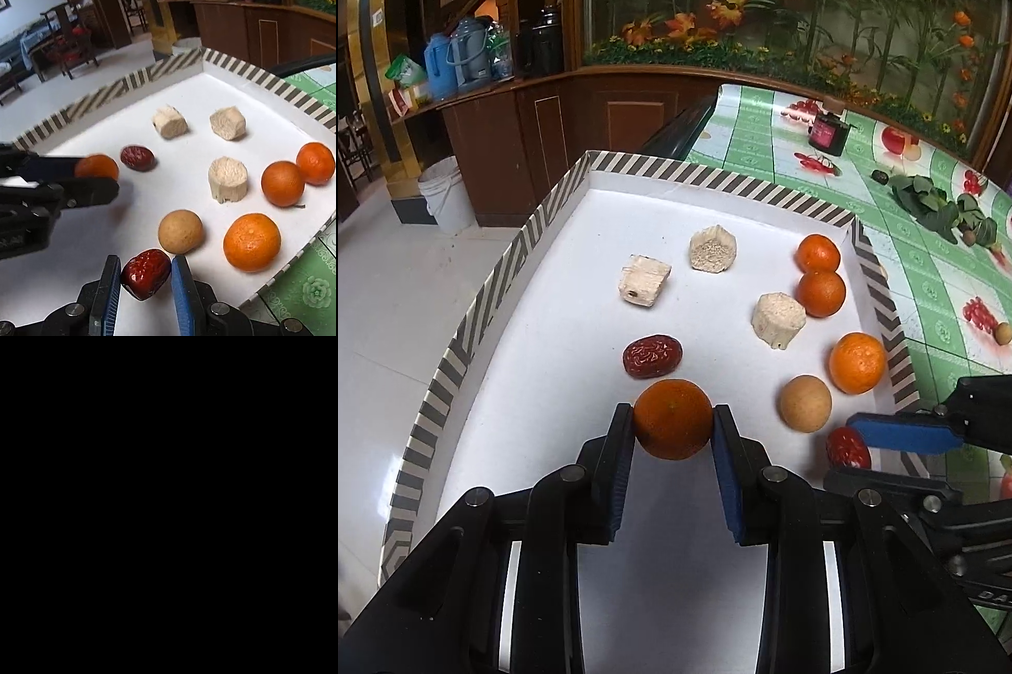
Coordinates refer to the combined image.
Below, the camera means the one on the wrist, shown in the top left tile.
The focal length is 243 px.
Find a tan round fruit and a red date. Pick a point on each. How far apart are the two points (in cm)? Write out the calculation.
Tan round fruit: pixel (181, 231), depth: about 13.5 cm
Red date: pixel (146, 273), depth: about 11.0 cm
Offset in the image plane: about 2.6 cm
Depth offset = 13.5 - 11.0 = 2.5 cm
Total distance = sqrt(offset in the image plane^2 + depth offset^2) = sqrt(2.6^2 + 2.5^2) = 3.6 cm
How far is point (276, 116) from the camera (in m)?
0.198
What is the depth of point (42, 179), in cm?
16.0
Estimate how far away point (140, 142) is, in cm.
21.7
